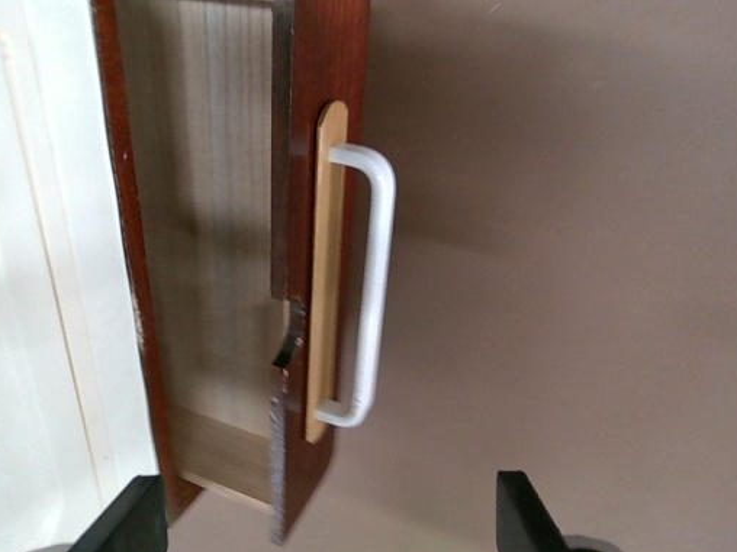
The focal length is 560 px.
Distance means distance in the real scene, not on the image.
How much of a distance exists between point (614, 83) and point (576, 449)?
0.30 meters

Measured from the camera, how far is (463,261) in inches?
17.49

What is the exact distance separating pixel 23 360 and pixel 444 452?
0.39m

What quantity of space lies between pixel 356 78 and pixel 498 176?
0.528 ft

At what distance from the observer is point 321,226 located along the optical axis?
279mm

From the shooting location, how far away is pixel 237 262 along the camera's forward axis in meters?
0.35

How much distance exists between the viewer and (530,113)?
37.9 cm

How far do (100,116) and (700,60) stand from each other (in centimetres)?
32.9

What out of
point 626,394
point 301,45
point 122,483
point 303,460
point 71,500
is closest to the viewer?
point 301,45

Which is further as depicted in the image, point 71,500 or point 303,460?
point 303,460

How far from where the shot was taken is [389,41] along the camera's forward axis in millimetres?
394

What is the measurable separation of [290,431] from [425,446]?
25.8cm

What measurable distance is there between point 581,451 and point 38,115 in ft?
1.50

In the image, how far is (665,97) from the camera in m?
0.34

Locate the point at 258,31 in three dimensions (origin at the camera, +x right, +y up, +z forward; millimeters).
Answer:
(-56, 124, 284)

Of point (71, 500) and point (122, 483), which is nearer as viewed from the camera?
point (71, 500)

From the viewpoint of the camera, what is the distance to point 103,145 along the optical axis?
25.1 centimetres

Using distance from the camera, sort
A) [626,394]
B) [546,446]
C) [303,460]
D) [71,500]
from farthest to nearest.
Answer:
[546,446], [626,394], [303,460], [71,500]

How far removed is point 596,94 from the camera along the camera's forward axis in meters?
0.36

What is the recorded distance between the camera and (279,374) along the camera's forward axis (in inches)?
11.58

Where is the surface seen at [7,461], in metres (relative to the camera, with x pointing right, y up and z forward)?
(-0.158, -0.081, 0.244)

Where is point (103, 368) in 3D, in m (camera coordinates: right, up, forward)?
(-0.134, -0.047, 0.283)

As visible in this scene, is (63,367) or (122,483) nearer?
(63,367)
